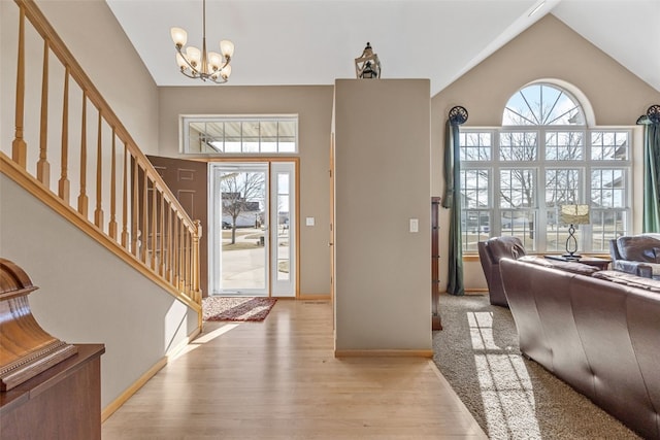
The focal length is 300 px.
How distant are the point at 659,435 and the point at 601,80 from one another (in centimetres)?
522

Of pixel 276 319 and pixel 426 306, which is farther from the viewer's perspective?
pixel 276 319

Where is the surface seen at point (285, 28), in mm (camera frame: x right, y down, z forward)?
(-549, -2349, 3666)

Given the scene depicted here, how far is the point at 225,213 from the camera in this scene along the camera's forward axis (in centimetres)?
450

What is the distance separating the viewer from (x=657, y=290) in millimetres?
1392

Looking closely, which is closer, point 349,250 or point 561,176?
point 349,250

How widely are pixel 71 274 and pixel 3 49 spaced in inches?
90.8

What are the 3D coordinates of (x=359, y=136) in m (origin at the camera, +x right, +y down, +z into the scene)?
(0.24, -0.69, 2.46)

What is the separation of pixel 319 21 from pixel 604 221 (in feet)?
17.4

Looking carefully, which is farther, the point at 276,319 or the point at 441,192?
the point at 441,192

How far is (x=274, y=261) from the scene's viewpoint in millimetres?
4418

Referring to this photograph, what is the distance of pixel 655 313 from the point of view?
1.31m

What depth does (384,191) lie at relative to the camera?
2.48 m

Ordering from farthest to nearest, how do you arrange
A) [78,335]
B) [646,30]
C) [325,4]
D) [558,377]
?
[646,30], [325,4], [558,377], [78,335]

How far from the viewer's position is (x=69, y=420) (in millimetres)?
729

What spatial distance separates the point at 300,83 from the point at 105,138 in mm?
2555

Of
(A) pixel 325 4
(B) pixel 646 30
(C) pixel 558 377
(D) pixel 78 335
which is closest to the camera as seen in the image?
(D) pixel 78 335

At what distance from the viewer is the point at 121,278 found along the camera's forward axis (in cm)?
196

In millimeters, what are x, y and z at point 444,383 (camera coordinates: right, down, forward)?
(794, 1132, 2066)

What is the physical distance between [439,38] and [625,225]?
426 cm

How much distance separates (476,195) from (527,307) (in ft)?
9.53

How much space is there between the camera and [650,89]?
15.2 ft

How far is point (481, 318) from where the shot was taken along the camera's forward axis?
11.1ft
